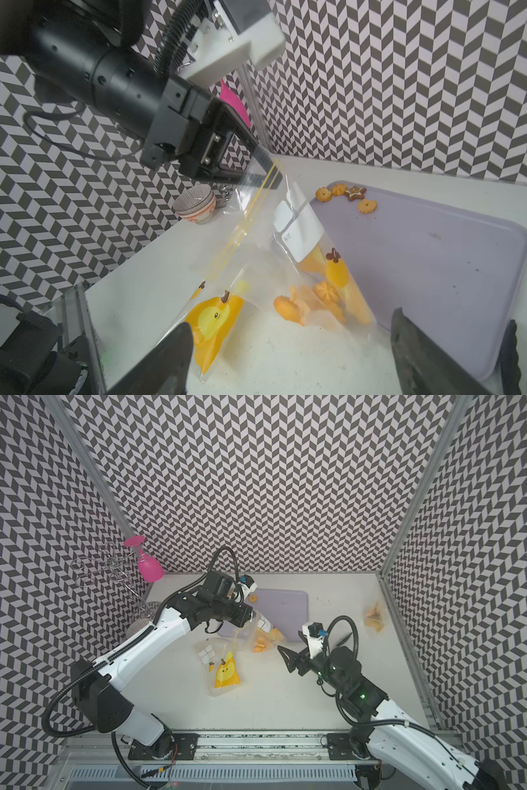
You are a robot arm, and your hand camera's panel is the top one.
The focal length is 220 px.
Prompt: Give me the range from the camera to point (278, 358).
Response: Approx. 30.0 centimeters.

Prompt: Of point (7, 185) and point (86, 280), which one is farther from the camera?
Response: Point (86, 280).

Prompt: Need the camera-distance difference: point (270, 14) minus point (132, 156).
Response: Approx. -44.1 centimeters.

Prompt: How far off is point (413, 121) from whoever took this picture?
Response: Approx. 49.7 centimeters.

